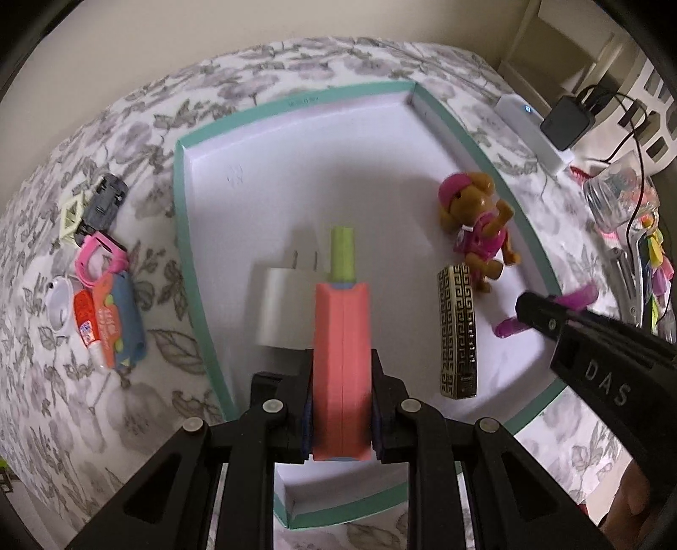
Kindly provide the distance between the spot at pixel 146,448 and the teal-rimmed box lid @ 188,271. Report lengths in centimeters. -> 13.9 cm
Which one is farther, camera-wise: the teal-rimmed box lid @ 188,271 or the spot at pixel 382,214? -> the spot at pixel 382,214
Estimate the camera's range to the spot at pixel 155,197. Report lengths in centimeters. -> 17.6 cm
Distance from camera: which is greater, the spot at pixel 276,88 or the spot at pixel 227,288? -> the spot at pixel 276,88
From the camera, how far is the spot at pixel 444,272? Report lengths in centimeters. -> 14.8 cm
